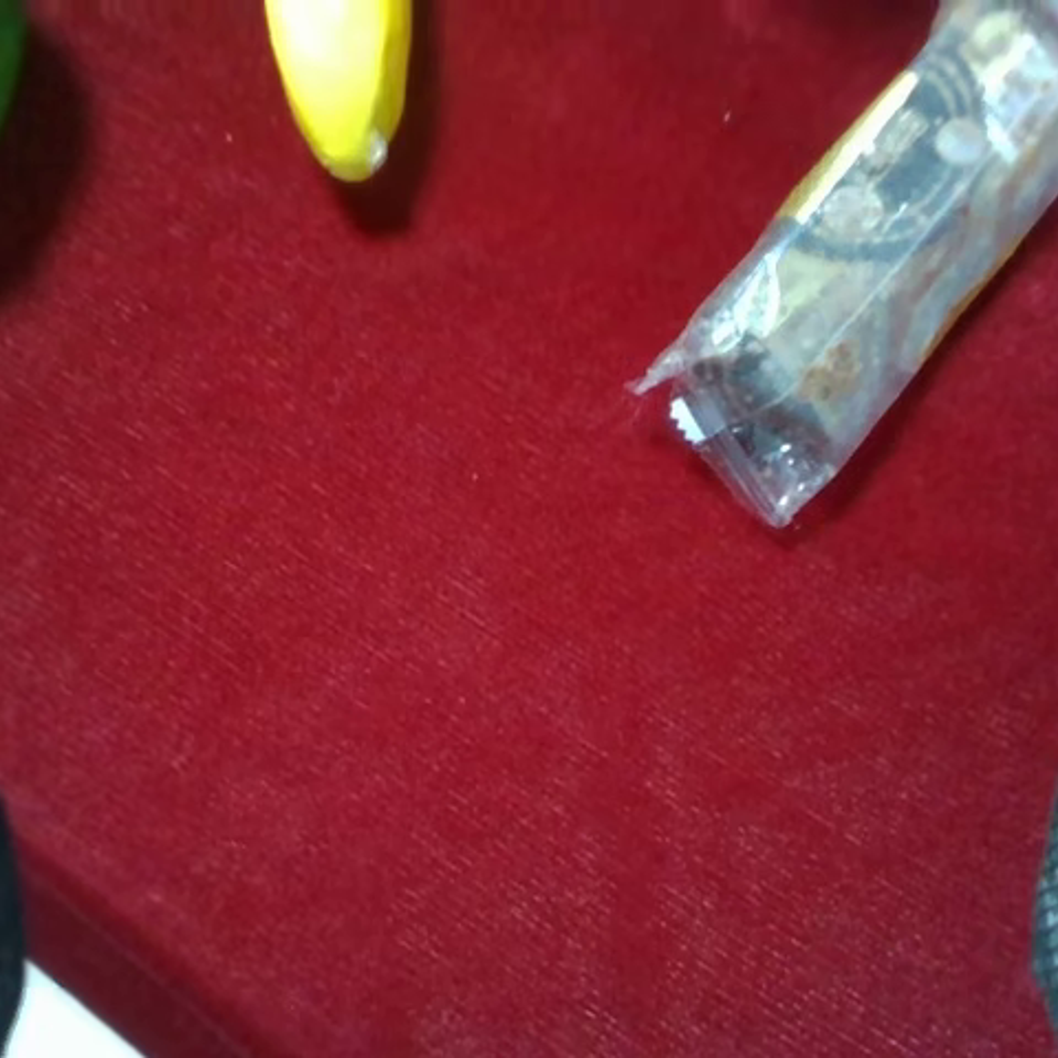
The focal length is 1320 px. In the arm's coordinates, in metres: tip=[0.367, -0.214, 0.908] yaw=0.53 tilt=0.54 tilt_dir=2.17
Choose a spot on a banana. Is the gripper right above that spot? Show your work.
Banana: at (340, 49)
Spot straight below the gripper: (525, 792)
Gap right in the picture ~ -0.040 m
Gap up in the picture ~ 0.166 m
Picture right, in the arm's axes = (cos(yaw), sin(yaw)) = (cos(0.53), sin(0.53)) = (0.863, 0.506)
Picture up, in the arm's axes = (-sin(yaw), cos(yaw)) = (-0.506, 0.863)
Move = gap right * picture right + gap up * picture up = -0.040 * (0.863, 0.506) + 0.166 * (-0.506, 0.863) = (-0.119, 0.123) m
Goal = tip + move = (0.367, -0.214) + (-0.119, 0.123) = (0.248, -0.091) m
Distance to move = sqrt((-0.119)**2 + 0.123**2) = 0.171 m
Lined up (within 0.02 m)? 0.171 >= 0.02, so no
